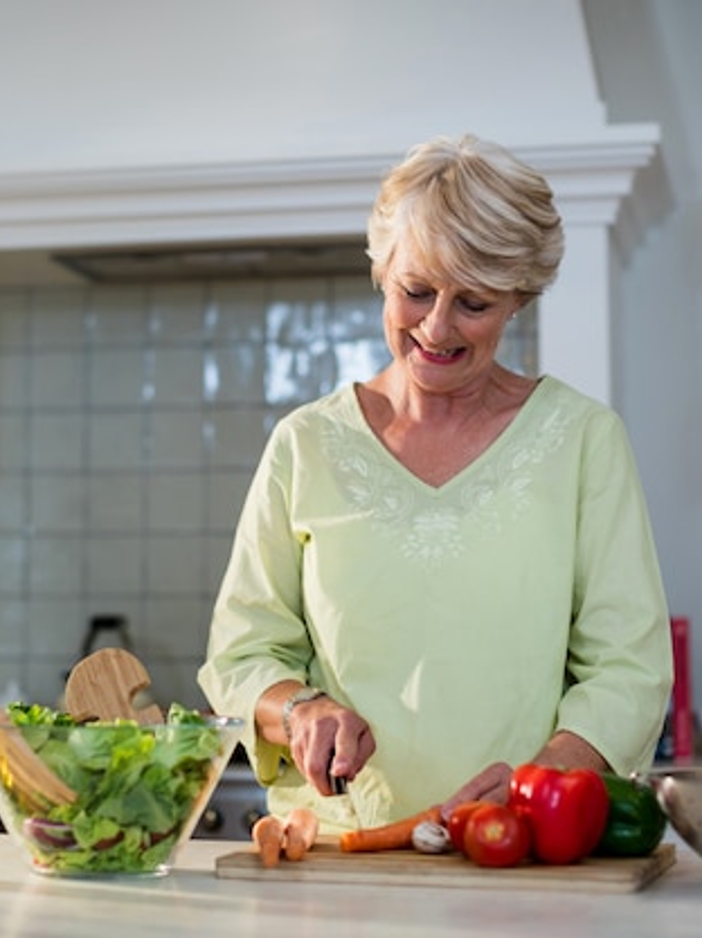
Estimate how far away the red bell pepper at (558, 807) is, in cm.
156.9
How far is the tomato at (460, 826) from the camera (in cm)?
159.8
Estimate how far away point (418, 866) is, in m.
1.561
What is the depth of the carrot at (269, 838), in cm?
160.1
